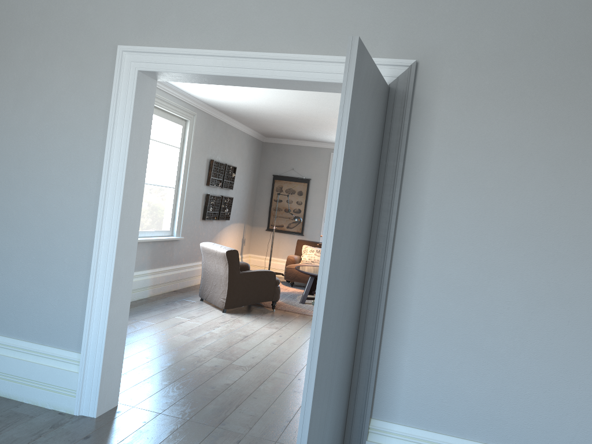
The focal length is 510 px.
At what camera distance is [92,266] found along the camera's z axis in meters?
3.02

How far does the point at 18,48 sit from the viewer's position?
322cm

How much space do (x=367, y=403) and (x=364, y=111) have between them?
147 cm

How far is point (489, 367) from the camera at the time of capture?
251cm

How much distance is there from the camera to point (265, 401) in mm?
3627

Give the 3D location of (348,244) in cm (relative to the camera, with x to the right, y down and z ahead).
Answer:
(23, 11, 224)

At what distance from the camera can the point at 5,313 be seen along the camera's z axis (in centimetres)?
322

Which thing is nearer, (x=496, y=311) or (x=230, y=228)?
(x=496, y=311)

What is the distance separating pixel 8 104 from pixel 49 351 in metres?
1.56

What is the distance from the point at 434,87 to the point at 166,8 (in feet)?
5.25

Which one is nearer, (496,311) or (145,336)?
(496,311)

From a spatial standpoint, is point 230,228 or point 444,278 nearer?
point 444,278

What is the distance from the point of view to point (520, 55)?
2500 millimetres

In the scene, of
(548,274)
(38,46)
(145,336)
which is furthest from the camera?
(145,336)

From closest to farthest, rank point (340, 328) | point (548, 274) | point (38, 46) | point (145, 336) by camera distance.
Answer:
point (340, 328) < point (548, 274) < point (38, 46) < point (145, 336)

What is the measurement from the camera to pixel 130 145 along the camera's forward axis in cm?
303

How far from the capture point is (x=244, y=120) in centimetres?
856

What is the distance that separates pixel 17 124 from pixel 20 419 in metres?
1.77

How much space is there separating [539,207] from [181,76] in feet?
6.83

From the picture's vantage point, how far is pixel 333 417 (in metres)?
2.38

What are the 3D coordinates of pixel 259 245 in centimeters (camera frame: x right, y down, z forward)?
(-73, 54, 1040)

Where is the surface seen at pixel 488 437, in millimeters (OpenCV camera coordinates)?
(942, 1074, 2511)

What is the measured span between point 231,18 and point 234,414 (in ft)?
8.01
